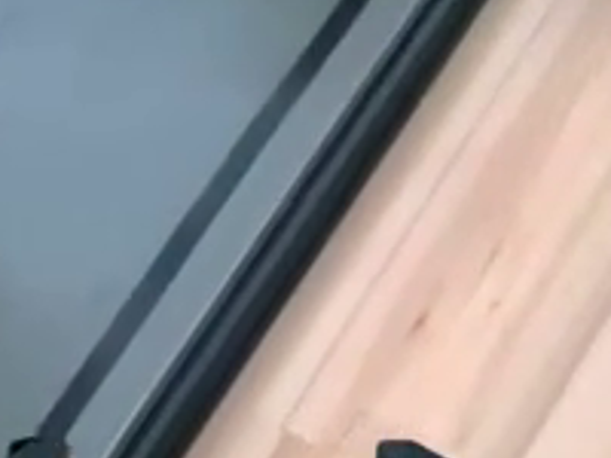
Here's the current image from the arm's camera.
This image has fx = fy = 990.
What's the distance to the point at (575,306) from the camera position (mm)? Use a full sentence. The estimated depth of the point at (575,306) from the camera is 379 mm.
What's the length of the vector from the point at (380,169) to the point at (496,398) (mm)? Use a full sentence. The segment joining the point at (380,169) and the point at (496,398) has a length of 138 mm.
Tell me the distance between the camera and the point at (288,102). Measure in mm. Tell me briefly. The point at (288,102) is at a depth of 1921 mm.
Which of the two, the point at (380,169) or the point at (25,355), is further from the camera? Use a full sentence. Comparing the point at (380,169) with the point at (25,355), the object at greater depth is the point at (25,355).
